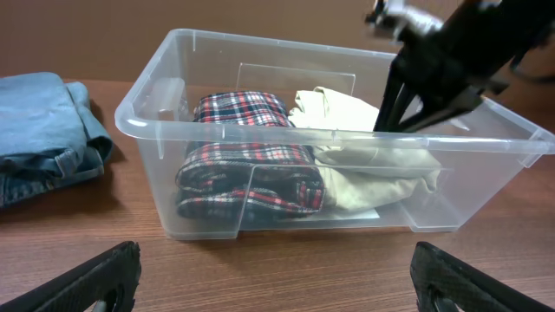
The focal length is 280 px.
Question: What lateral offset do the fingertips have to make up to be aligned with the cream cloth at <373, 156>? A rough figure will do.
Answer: My estimate is 79 mm to the right.

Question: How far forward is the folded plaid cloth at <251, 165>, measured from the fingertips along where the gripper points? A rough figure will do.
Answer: Estimated 122 mm.

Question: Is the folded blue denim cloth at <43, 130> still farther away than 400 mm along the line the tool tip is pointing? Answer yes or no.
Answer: no

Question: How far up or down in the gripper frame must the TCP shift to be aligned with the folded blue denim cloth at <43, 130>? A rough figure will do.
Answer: It's 34 mm down.

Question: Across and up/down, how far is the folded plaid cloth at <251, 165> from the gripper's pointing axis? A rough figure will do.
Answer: Go 20 mm to the left and 29 mm down.

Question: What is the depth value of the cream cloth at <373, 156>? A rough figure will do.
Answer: Looks like 232 mm.

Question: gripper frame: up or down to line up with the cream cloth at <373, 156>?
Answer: To aim directly at the cream cloth at <373, 156>, the end effector must shift, in its own frame, down.

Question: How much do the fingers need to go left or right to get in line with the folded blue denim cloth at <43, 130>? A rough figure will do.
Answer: That's 251 mm to the left.

